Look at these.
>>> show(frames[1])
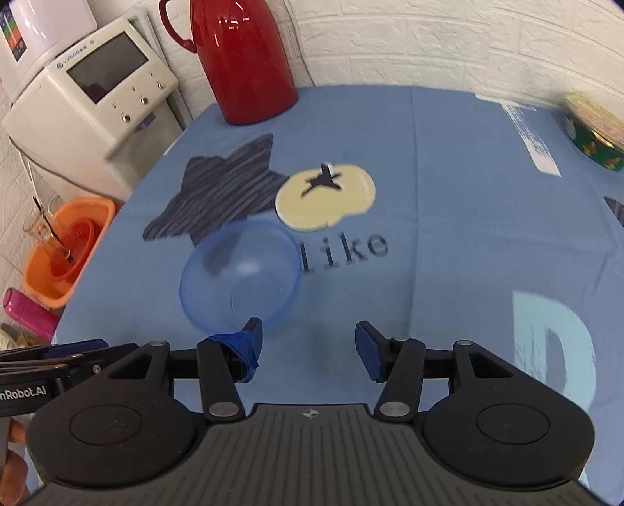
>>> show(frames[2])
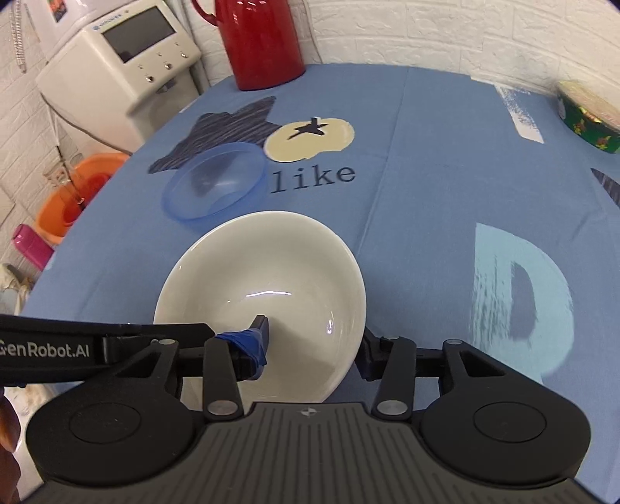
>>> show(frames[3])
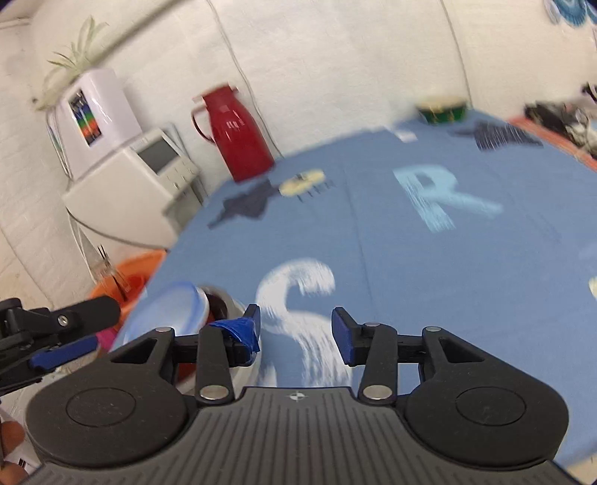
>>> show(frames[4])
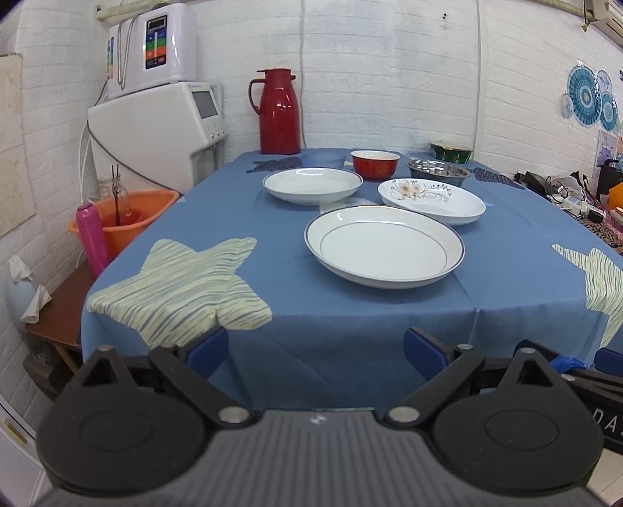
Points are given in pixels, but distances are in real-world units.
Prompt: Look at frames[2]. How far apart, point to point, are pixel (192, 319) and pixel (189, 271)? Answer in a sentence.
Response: Measured point to point, pixel (192, 319) and pixel (189, 271) are 26 millimetres apart.

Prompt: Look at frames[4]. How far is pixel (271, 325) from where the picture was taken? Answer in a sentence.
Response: The range from the camera to pixel (271, 325) is 246 millimetres.

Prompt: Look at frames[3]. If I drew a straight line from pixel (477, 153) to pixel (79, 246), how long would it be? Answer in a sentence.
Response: The real-world distance between pixel (477, 153) and pixel (79, 246) is approximately 1290 millimetres.

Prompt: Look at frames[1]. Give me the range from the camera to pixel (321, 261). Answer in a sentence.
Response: The depth of pixel (321, 261) is 259 millimetres.

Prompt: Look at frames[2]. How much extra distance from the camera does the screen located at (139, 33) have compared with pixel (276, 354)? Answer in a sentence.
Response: The front-to-back separation from pixel (276, 354) back to the screen located at (139, 33) is 240 millimetres.

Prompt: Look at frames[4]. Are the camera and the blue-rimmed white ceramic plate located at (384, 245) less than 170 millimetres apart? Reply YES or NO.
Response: NO.

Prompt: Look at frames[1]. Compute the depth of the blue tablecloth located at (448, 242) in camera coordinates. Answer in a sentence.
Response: The blue tablecloth located at (448, 242) lies at roughly 243 millimetres from the camera.

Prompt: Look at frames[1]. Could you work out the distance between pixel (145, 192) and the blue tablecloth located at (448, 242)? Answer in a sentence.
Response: Measured in 3D, the distance from pixel (145, 192) to the blue tablecloth located at (448, 242) is 418 millimetres.

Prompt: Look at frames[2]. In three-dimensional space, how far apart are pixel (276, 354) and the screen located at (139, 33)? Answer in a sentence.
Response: The screen located at (139, 33) lies at a distance from pixel (276, 354) of about 650 millimetres.

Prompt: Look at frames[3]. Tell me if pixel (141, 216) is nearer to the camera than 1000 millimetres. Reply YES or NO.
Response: YES.

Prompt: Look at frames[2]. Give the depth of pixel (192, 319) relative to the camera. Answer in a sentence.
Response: The distance between the lens and pixel (192, 319) is 143 millimetres.

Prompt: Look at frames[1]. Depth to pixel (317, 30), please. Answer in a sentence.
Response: Looking through the camera, pixel (317, 30) is about 381 millimetres away.

